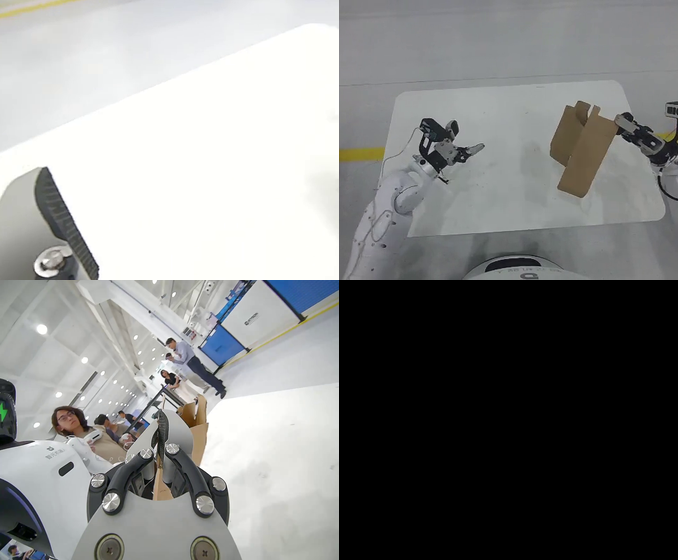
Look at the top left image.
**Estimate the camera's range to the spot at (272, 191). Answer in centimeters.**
34.1 cm

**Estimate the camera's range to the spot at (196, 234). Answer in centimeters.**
30.3 cm

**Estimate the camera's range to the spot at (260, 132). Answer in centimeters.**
42.0 cm

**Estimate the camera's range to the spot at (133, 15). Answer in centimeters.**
240.6 cm

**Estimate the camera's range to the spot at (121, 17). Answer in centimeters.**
238.5 cm

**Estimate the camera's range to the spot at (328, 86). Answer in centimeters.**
50.0 cm

